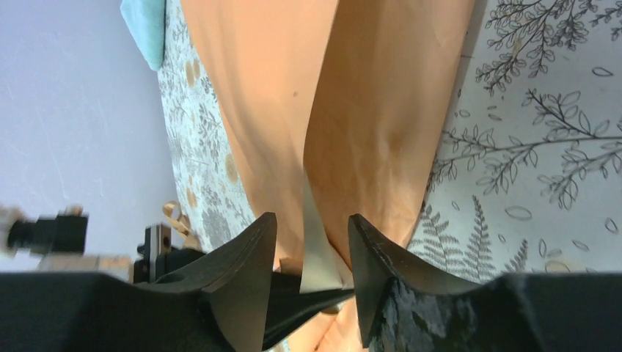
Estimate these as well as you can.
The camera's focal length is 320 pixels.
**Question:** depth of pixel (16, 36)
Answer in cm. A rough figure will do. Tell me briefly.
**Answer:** Pixel (16, 36) has a depth from the camera of 56 cm.

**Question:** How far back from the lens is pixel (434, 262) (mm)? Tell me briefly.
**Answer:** The estimated depth of pixel (434, 262) from the camera is 179 mm.

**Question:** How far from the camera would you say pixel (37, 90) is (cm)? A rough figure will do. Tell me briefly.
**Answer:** The camera sees pixel (37, 90) at a depth of 59 cm.

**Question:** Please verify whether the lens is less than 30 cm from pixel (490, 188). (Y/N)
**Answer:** Y

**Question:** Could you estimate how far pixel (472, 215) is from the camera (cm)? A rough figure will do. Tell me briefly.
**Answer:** The distance between the lens and pixel (472, 215) is 16 cm.

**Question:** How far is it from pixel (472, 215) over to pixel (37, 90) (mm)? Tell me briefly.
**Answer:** A straight line from pixel (472, 215) to pixel (37, 90) would be 765 mm long.

